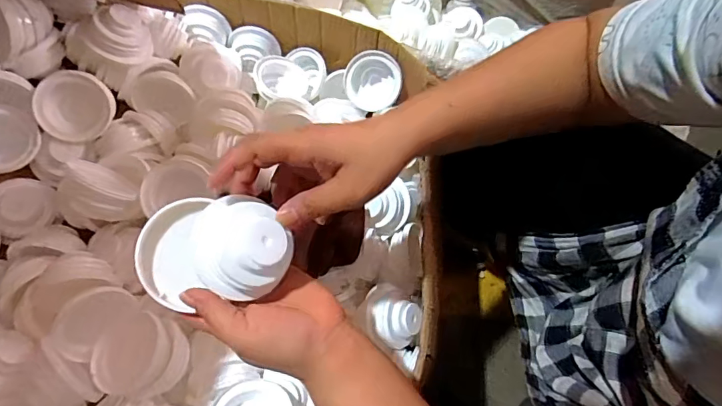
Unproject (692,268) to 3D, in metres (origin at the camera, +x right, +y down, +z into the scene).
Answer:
(0.211, 0.041, 0.291)

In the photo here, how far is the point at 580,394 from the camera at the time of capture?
46.2 centimetres

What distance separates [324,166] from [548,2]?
0.759 metres

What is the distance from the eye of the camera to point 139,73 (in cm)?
53.0

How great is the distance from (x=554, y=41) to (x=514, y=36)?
538mm

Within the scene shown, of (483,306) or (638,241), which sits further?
(483,306)

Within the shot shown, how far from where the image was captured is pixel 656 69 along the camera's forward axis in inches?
12.24

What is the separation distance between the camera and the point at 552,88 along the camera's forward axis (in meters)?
0.360

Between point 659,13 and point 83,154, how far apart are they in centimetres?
55.6

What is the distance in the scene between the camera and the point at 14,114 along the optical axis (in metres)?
0.487

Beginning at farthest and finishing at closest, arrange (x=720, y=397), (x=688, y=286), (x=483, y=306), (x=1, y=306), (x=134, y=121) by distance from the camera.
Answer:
(x=483, y=306)
(x=134, y=121)
(x=1, y=306)
(x=688, y=286)
(x=720, y=397)

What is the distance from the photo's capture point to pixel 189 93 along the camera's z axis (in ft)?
1.797

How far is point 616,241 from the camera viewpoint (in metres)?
0.461

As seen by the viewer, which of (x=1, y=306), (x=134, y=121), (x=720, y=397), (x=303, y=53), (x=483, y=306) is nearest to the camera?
(x=720, y=397)

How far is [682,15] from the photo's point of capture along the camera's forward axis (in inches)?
11.44

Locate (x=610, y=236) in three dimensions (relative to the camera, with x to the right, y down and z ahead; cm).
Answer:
(25.4, 3.4, 46.4)

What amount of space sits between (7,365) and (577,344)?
0.565m

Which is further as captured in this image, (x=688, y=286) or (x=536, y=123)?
(x=536, y=123)

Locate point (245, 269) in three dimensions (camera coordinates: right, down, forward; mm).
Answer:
(-77, 44, 304)

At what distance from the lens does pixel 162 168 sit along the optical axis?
46.5cm

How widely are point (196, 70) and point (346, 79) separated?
184 millimetres

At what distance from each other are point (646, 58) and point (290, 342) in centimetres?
30.9

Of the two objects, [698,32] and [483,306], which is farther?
[483,306]
